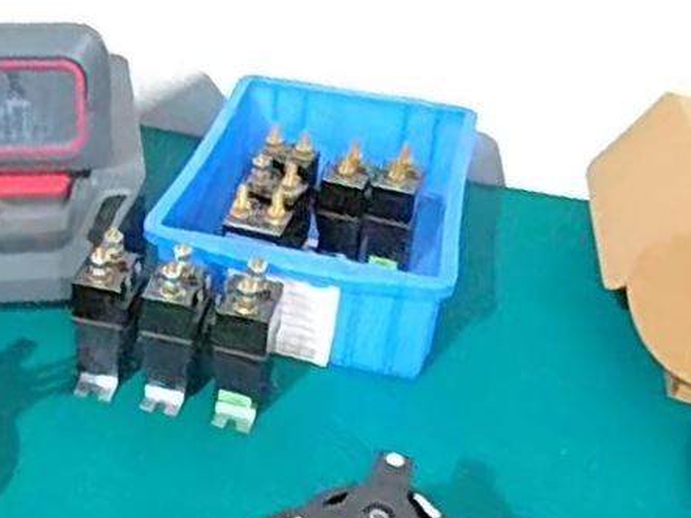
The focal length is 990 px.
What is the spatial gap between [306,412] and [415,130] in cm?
26.9

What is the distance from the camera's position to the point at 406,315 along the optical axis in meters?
0.57

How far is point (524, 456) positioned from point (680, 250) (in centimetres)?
14.0

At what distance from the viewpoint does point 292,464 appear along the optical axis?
0.52m

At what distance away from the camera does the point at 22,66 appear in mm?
541

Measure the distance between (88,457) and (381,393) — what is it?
168mm

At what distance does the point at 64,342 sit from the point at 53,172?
0.352ft

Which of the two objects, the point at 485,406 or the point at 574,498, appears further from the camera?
the point at 485,406

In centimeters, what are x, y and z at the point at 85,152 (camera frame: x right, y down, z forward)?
(-15.9, -6.5, 59.2)

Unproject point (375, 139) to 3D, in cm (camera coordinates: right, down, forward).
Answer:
(2.1, -8.9, 74.3)

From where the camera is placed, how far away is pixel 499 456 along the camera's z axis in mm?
544

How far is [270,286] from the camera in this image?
0.54 metres

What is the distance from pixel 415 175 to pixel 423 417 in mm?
162

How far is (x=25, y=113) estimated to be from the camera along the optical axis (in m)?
0.56

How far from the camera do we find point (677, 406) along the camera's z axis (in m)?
0.59

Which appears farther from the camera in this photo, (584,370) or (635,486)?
(584,370)

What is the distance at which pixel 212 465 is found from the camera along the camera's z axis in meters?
0.52

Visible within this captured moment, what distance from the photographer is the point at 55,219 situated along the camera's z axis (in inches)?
24.13

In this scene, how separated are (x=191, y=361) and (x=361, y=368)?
0.348ft

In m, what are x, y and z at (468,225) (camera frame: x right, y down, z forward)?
(0.088, -0.025, 0.740)
